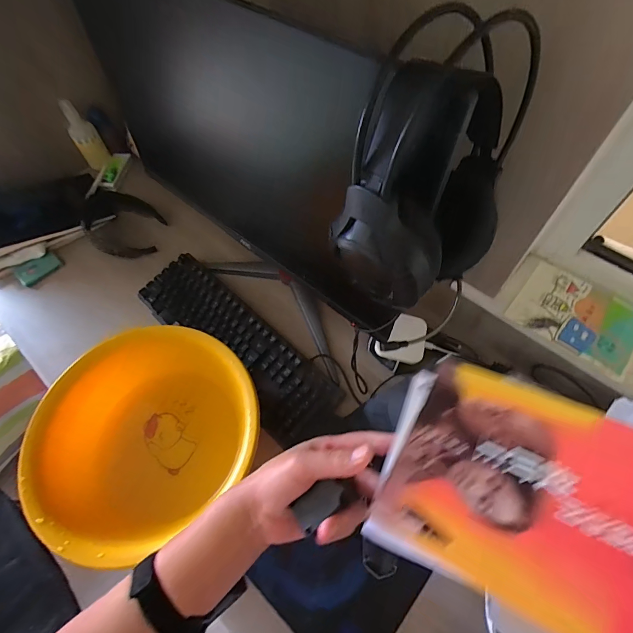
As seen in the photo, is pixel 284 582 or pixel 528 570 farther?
pixel 284 582

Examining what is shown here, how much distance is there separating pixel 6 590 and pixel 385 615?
837mm

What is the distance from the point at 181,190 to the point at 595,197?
68.7cm

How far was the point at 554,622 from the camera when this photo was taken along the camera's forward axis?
21.5cm

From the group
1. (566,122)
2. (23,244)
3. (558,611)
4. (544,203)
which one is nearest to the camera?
(558,611)

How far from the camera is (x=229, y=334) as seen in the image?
2.188 feet

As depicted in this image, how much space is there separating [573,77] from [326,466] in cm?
39.6

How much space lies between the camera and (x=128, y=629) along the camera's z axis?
0.29 meters

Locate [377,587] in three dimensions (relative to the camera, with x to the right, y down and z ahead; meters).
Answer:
(0.080, 0.354, 0.481)

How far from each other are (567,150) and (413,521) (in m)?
0.38

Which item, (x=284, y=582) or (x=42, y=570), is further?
(x=42, y=570)

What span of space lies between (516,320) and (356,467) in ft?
1.31

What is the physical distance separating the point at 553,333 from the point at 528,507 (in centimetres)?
36.6

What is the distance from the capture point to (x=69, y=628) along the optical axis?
0.953ft

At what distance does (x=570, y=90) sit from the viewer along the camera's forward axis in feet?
1.08

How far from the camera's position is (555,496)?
256 millimetres

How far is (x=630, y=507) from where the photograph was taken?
24.4 cm

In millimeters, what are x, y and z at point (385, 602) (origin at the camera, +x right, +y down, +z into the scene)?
(90, 370, 476)

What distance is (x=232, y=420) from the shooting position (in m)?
0.60

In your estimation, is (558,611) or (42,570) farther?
(42,570)

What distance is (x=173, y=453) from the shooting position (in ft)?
1.92

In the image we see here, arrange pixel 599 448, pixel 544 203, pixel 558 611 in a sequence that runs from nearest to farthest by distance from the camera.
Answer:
pixel 558 611, pixel 599 448, pixel 544 203

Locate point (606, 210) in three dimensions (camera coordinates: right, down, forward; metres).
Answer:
(0.400, -0.146, 0.507)
